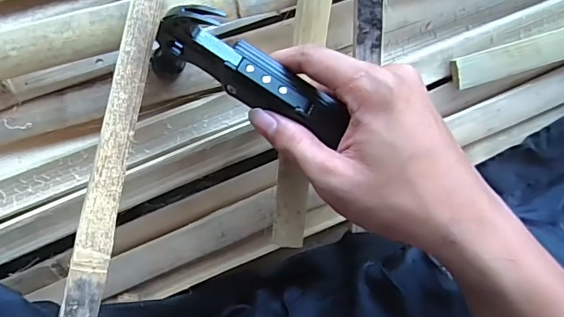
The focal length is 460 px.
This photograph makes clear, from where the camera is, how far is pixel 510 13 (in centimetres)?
36.3

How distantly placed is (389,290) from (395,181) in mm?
128

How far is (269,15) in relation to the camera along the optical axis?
30.6cm

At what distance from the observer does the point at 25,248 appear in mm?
299

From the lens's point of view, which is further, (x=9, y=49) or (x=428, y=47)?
(x=428, y=47)

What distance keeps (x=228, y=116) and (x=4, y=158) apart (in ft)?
0.511

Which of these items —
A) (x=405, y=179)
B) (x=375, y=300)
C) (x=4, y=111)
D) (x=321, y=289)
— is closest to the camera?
(x=405, y=179)

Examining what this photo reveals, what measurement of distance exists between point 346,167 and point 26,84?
0.674 ft

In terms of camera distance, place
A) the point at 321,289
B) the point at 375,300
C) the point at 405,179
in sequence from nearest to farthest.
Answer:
the point at 405,179, the point at 375,300, the point at 321,289

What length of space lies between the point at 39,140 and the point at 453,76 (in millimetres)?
302

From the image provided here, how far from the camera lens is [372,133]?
23.7cm

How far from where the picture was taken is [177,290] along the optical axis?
0.364 meters

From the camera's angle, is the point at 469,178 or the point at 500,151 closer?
the point at 469,178

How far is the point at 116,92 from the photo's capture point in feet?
0.797

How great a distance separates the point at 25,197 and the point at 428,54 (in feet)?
0.981

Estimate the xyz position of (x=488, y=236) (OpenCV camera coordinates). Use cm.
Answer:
(9.8, 3.7, 24.1)

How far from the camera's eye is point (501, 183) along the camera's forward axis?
40.4cm

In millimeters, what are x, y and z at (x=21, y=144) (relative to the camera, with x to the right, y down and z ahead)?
(-175, -9, 289)

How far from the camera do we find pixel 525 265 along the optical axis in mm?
244

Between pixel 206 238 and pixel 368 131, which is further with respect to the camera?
pixel 206 238

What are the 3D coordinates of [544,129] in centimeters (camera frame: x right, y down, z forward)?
(20.2, -2.4, 39.1)

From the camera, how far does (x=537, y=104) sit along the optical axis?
38.3 centimetres

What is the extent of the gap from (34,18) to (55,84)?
0.142 feet
